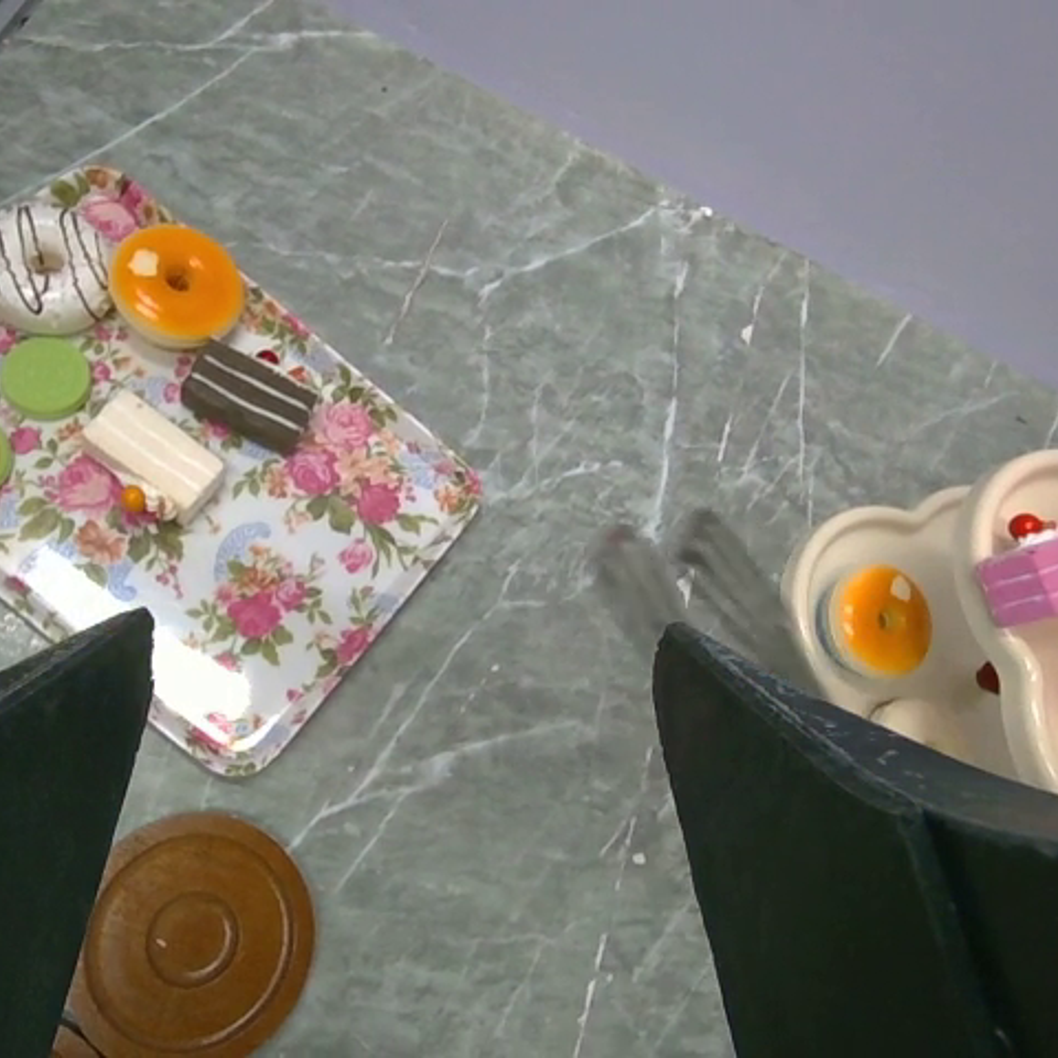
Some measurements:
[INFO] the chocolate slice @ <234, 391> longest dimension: 0.064 metres.
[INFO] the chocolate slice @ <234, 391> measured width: 0.039 metres.
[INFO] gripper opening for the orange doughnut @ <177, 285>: 0.068 metres.
